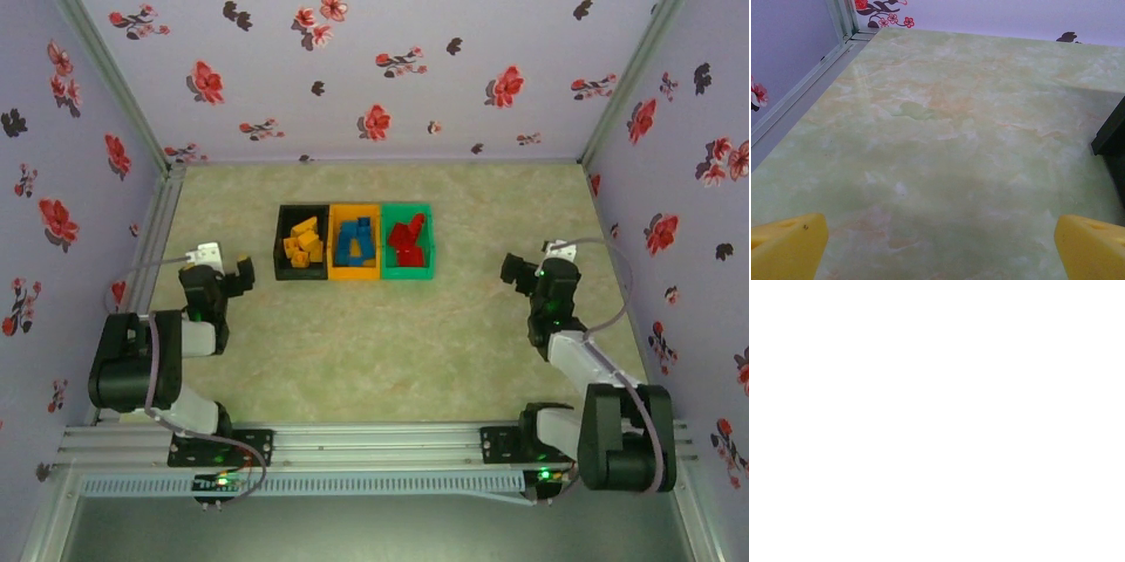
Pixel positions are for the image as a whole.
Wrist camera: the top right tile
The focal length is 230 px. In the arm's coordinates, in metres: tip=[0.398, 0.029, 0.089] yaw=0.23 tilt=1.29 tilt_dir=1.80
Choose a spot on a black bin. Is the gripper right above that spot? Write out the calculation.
Black bin: at (1110, 131)
Spot straight below the gripper: (939, 265)
Error right in the image ≈ 0.140 m
Error up in the image ≈ 0.094 m
Image right, in the arm's axes = (cos(yaw), sin(yaw)) = (cos(0.23), sin(0.23)) = (0.974, 0.228)
Image up, in the arm's axes = (-sin(yaw), cos(yaw)) = (-0.228, 0.974)
Move = error right × image right + error up × image up = 0.140 × (0.974, 0.228) + 0.094 × (-0.228, 0.974) = (0.115, 0.123) m
New position = tip + move = (0.398, 0.029) + (0.115, 0.123) = (0.513, 0.152) m
Length of the move = √(0.115² + 0.123²) = 0.168 m
Lined up (within 0.02 m)? 0.168 ≥ 0.02, so no
